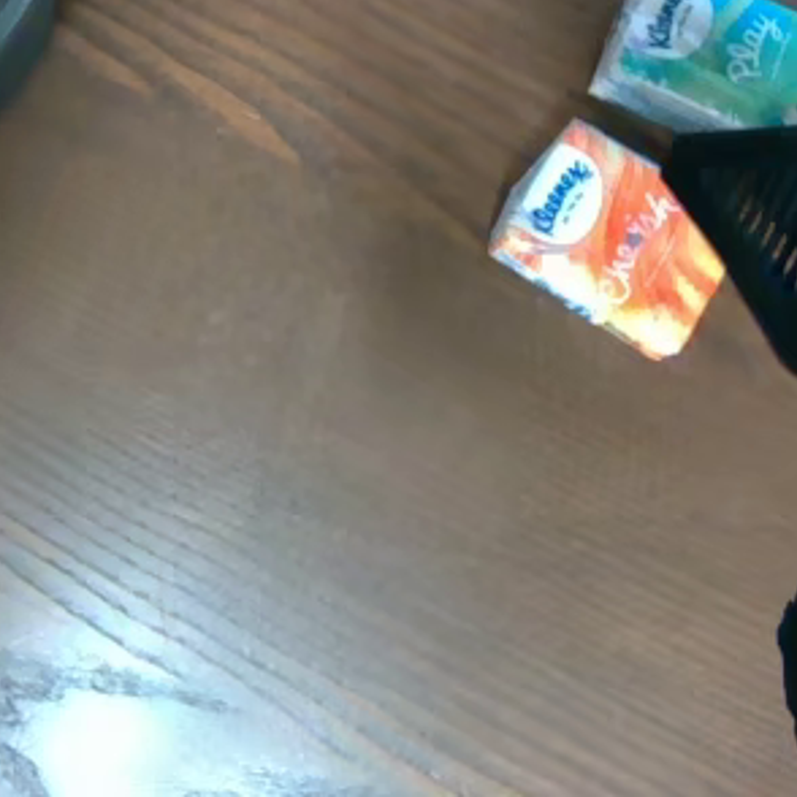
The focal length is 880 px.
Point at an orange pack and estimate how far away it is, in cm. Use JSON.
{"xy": [597, 237], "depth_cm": 29.9}
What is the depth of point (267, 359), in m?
0.32
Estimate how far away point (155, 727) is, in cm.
30.1
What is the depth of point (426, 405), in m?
0.32
